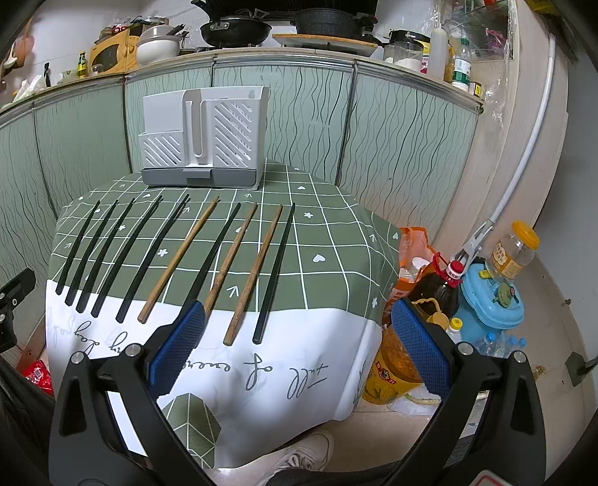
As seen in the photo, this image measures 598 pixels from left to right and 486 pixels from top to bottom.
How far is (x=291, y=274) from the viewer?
0.253 meters

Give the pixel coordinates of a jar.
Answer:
(512, 250)

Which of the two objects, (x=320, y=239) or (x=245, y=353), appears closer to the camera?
(x=245, y=353)

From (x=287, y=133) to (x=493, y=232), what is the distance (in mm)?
736

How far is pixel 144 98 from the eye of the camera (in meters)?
0.300

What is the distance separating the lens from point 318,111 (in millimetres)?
619

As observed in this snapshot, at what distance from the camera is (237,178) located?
0.386 metres

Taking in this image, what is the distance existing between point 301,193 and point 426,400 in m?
0.684

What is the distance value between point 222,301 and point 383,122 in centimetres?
65.1

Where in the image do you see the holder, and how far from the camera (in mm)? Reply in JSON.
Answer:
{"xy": [203, 138], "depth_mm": 341}

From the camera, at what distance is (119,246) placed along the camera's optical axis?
0.803ft

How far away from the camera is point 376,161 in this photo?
2.191 feet

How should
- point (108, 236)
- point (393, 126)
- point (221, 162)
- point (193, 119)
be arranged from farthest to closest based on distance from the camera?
point (393, 126)
point (221, 162)
point (193, 119)
point (108, 236)

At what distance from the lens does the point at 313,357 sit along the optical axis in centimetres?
18.3

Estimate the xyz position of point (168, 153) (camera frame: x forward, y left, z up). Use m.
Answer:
(0.351, 0.234, 0.156)

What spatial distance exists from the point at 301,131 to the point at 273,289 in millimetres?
582

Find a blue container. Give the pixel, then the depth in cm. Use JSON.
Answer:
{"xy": [489, 299], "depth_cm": 48.1}

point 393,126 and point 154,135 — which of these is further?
point 393,126

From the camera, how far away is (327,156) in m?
0.699

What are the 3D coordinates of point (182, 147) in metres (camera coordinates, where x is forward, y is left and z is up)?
(0.346, 0.202, 0.162)

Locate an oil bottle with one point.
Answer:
(434, 296)
